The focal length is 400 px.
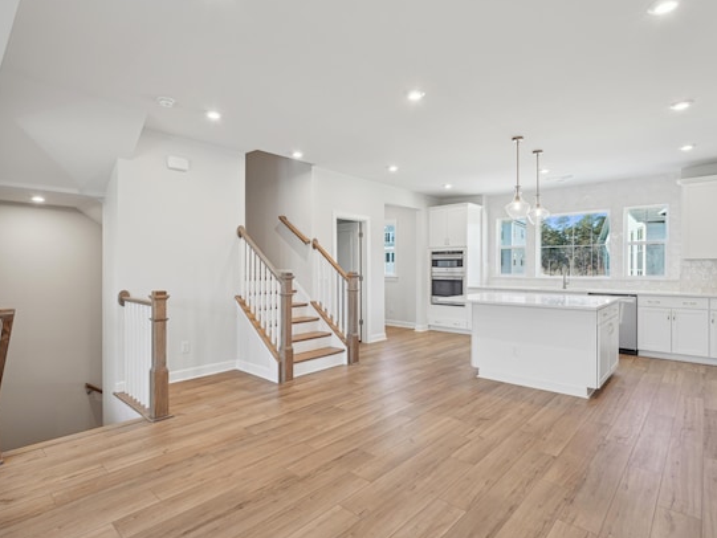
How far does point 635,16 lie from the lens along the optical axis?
234 centimetres

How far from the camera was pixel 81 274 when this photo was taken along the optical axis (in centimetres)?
513

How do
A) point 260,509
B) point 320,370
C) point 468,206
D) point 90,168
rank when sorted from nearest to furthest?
point 260,509 → point 90,168 → point 320,370 → point 468,206

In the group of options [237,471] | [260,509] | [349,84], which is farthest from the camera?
[349,84]

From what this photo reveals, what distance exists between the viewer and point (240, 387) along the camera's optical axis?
415 centimetres

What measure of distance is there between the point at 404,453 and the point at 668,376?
3.87 metres

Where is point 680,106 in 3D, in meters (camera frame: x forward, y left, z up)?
(3.63, -2.89, 1.46)

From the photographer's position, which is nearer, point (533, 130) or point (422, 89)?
point (422, 89)

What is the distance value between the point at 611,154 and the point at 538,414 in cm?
360

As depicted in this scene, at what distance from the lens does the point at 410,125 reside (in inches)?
162

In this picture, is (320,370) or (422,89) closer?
(422,89)

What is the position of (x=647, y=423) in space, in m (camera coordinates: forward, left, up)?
(3.30, -2.39, -1.28)

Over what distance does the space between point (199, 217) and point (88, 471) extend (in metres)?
2.86

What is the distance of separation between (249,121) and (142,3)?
179 centimetres

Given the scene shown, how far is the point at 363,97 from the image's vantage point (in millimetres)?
3439

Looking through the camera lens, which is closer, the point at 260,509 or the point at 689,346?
the point at 260,509

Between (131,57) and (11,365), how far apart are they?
4.14m

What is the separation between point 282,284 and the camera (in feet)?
14.2

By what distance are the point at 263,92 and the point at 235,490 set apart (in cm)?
296

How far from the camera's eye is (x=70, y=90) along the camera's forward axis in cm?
322

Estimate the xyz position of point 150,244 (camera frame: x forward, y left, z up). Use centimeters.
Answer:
(419, 222, 26)

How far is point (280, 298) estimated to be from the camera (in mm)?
4370

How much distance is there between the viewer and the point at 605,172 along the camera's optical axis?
6.11m
